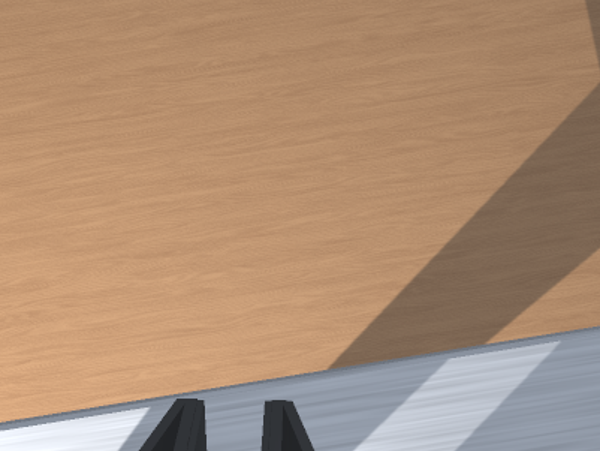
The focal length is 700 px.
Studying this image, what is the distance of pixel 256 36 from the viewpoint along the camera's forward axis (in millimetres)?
1266

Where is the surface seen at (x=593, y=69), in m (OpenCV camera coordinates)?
(0.517, -0.274, 1.242)

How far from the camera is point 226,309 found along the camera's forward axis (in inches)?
46.86

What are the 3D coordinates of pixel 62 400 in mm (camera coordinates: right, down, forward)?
(-398, 294, 1172)

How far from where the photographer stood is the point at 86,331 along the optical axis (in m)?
1.190

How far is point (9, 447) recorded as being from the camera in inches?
10.50

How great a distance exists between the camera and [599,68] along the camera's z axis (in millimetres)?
1243

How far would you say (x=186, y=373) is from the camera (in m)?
1.175

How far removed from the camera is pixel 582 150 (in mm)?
1220

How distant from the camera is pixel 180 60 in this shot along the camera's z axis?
126.2 cm

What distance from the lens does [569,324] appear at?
1173 millimetres
